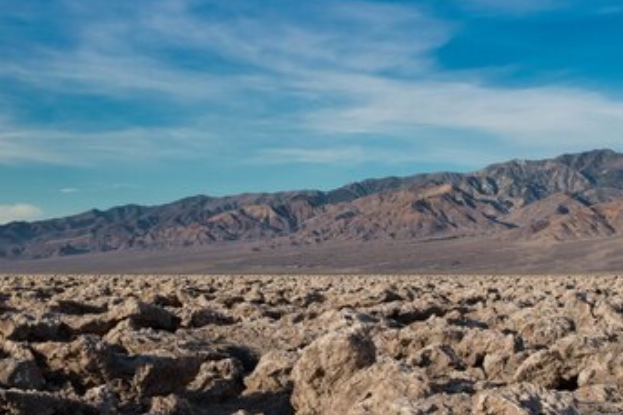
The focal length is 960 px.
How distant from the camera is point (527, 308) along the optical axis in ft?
54.6

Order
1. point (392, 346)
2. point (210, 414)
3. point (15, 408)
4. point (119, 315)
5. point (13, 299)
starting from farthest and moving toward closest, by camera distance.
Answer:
point (13, 299), point (119, 315), point (392, 346), point (210, 414), point (15, 408)

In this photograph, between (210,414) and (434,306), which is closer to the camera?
(210,414)

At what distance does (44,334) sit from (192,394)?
3.14m

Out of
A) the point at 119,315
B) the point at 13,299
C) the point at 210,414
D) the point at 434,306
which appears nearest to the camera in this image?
the point at 210,414

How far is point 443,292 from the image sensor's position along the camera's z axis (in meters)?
25.8

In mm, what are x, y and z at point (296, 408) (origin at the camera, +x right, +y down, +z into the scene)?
(-142, 1842, 8765)

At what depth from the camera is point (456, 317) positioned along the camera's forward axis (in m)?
14.7

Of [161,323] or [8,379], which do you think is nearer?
[8,379]

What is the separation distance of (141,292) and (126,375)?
45.6 feet

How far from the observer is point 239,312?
16.6 m

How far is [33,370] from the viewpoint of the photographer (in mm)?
9409

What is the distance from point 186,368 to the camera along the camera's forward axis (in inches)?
392

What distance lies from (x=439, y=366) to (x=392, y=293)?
11.2 metres

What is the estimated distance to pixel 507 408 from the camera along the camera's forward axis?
246 inches

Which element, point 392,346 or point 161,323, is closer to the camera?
point 392,346

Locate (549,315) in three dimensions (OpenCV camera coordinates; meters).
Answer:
(3.30, 1.51, 13.42)

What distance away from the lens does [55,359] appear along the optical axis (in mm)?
9888

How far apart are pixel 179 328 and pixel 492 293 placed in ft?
38.0

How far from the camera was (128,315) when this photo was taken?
533 inches

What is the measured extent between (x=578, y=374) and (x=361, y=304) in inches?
343

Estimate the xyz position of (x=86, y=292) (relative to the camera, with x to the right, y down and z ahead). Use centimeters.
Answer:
(-549, 207, 2338)

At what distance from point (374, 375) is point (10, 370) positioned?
3767 mm
